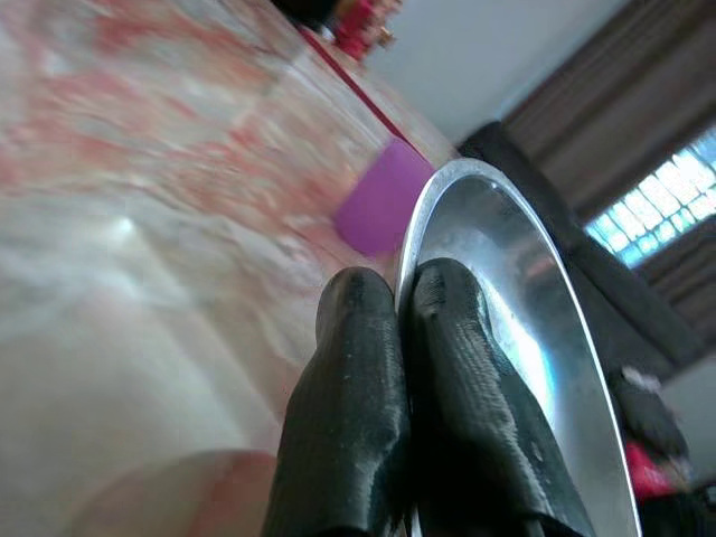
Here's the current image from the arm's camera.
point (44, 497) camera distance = 0.122 m
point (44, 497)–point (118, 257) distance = 0.104 m
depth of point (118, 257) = 0.198 m
